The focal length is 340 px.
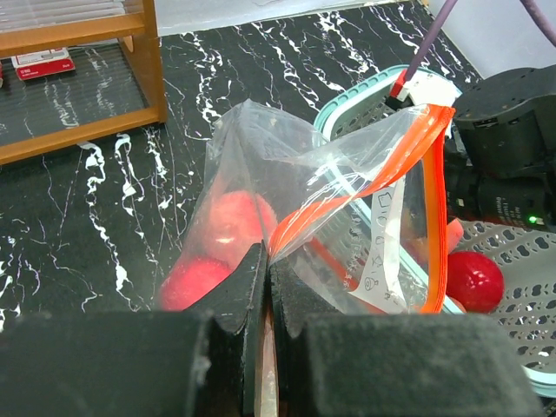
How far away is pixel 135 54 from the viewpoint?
1.443 ft

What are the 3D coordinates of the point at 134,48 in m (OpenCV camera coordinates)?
(-0.175, -0.207, 0.429)

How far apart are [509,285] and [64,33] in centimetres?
51.7

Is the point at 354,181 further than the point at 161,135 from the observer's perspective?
No

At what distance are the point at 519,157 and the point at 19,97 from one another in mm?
554

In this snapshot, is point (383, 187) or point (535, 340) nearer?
point (383, 187)

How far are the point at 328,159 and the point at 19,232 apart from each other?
1.241 ft

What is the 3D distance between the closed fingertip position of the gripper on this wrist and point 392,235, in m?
0.09

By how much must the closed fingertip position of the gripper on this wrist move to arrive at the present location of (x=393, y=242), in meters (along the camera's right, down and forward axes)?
(0.074, 0.000, 0.050)

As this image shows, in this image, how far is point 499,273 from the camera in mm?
374

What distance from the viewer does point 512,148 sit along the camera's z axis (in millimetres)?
219

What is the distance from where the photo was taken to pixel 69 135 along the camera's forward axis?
0.41 meters

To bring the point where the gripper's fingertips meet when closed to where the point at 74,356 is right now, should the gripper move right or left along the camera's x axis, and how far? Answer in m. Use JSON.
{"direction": "left", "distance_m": 0.016}

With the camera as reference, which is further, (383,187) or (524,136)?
(524,136)

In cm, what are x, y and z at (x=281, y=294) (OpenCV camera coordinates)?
(0.3, 2.3, 9.3)

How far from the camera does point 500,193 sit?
251mm

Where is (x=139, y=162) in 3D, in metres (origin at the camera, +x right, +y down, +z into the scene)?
(-0.171, -0.063, 0.439)

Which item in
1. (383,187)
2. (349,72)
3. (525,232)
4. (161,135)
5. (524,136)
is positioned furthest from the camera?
(349,72)

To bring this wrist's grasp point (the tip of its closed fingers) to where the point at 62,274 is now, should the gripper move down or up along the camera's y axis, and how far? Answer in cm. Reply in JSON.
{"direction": "down", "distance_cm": 5.1}

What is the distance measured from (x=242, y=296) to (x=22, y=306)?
36.4 cm

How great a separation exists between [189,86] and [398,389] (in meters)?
0.54

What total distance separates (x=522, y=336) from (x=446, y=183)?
0.18m

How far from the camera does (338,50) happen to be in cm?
60.8

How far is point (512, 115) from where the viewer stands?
0.21 m

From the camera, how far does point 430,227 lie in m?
0.20

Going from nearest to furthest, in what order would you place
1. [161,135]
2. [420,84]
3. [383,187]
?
[383,187], [420,84], [161,135]

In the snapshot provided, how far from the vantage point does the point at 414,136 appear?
0.489 feet
